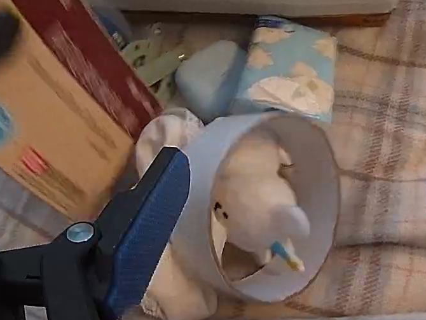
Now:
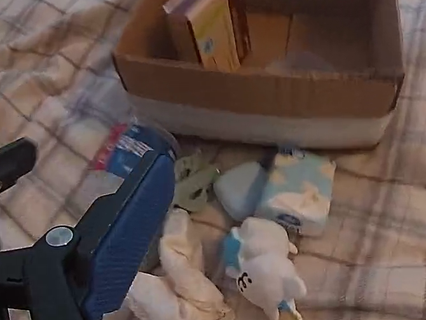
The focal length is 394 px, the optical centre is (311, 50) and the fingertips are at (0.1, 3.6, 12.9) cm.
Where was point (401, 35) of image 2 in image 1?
out of view
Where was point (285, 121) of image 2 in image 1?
out of view
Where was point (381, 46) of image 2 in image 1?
out of view
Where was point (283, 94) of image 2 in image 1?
out of view
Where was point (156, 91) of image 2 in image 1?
out of view
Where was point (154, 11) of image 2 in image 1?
out of view
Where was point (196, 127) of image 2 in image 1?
out of view
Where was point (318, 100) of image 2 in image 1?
out of view
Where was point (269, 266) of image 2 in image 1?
[255, 195]
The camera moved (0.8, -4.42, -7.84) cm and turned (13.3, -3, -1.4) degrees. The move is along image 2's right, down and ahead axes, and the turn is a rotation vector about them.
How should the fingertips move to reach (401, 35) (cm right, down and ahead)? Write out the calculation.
Match in image 1: out of view, so can't triangulate
Estimated depth ≈ 28.7 cm
Right of the camera = (x - centre x) × depth / focal length = (401 - 311) × 28.7 / 394 = 6.6 cm
Down from the camera = (y - centre y) × depth / focal length = (35 - 50) × 28.7 / 394 = -1.1 cm
From the fingertips = (right, down, depth) - fingertips = (6.6, -1.1, 28.7) - (0.1, 3.6, 12.9) = (6.5, -4.7, 15.8) cm
Between the fingers? no
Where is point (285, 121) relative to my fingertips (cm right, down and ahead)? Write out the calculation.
Match in image 1: out of view, so can't triangulate
Estimated depth ≈ 29.4 cm
Right of the camera = (x - centre x) × depth / focal length = (285 - 311) × 29.4 / 394 = -1.9 cm
Down from the camera = (y - centre y) × depth / focal length = (121 - 50) × 29.4 / 394 = 5.3 cm
From the fingertips = (right, down, depth) - fingertips = (-1.9, 5.3, 29.4) - (0.1, 3.6, 12.9) = (-2.0, 1.7, 16.5) cm
Between the fingers? no
